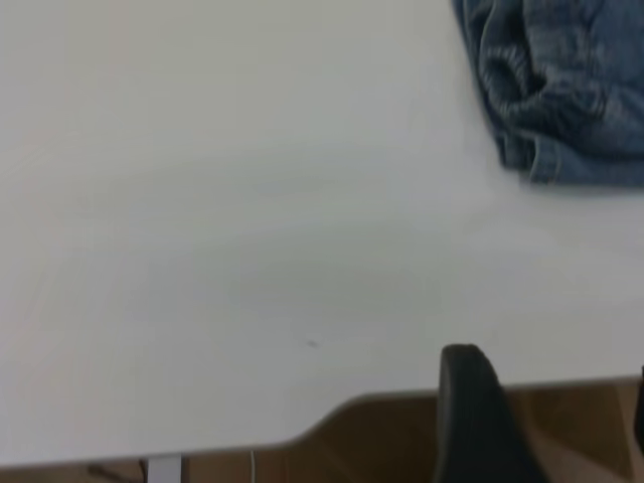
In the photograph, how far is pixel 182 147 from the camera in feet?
1.626

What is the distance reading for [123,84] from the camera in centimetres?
52.7

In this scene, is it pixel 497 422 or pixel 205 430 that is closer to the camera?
pixel 497 422

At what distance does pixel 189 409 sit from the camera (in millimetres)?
404

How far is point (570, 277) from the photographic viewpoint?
0.434 meters

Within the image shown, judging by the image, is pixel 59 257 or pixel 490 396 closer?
pixel 490 396

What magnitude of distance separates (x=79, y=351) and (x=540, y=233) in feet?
1.094

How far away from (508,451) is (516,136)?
0.415m

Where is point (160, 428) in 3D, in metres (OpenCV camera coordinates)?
(-0.108, 0.116, 0.399)

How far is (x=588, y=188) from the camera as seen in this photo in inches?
18.00

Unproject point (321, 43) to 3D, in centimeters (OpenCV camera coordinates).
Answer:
(-0.6, -17.5, 52.9)

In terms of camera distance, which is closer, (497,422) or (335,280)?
(497,422)

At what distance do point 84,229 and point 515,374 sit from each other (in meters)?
0.328

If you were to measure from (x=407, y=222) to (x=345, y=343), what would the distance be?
4.06 inches

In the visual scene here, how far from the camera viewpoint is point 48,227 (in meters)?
0.470

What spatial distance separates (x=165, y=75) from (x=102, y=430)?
0.293m

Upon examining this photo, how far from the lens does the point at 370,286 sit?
1.436 ft

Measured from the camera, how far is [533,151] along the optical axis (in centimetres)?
46.3

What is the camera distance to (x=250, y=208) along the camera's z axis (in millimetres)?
469

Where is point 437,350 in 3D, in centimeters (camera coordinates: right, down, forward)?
(7.3, 6.9, 41.8)

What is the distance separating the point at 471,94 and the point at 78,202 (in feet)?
1.053
